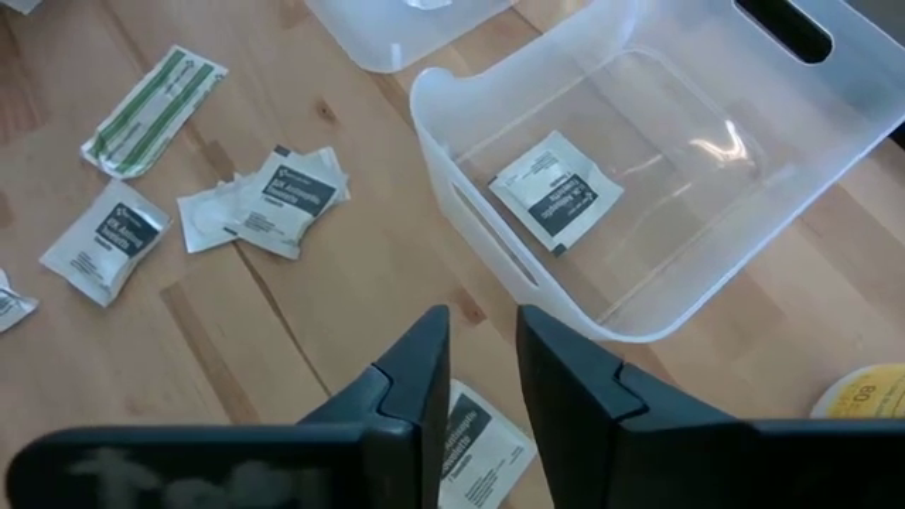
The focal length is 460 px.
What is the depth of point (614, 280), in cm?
24.9
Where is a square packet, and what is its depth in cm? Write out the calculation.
Pixel: (555, 188)
Opposite edges: (522, 156), (592, 226)
Size in the image = √((592 − 522)² + (226 − 156)²) = 99 px
Actual size ≈ 5.6 cm
Depth = focal length × actual size ÷ size in the image = 460 × 5.6 ÷ 99 = 26.0 cm
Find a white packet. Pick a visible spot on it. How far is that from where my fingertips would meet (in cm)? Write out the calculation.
Where the fingertips would meet: pixel (494, 331), depth ≈ 10.9 cm
White packet: pixel (95, 255), depth ≈ 24.1 cm
Forward = object depth − fingertip depth = 24.1 − 10.9 = 13.2 cm
Right of the fingertips ≈ -19.8 cm
Down from the fingertips ≈ -1.7 cm
Total distance = √(forward² + right² + down²) = √(13.2² + (-19.8)² + (-1.7)²) = 23.9 cm
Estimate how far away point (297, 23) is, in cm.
29.6
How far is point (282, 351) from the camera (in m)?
0.232
